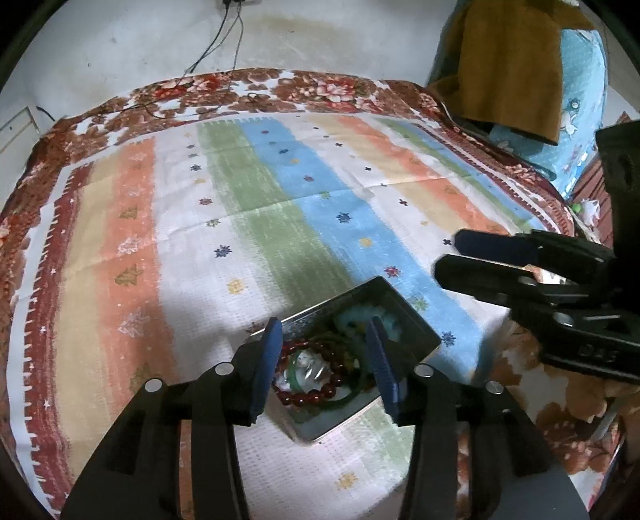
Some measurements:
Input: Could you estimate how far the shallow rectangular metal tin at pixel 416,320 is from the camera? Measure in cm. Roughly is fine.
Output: Around 21 cm.
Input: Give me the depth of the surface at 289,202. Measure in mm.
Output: Somewhere near 383 mm.
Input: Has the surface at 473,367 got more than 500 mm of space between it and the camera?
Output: no
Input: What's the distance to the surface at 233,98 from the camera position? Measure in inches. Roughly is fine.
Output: About 26 in from the camera.
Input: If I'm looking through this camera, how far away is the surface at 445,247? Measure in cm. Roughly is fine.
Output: The camera is 38 cm from the surface at 445,247.
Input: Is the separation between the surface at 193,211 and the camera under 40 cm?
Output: yes
